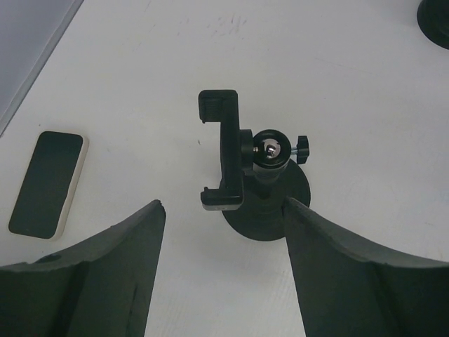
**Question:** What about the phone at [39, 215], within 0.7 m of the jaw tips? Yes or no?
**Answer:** Yes.

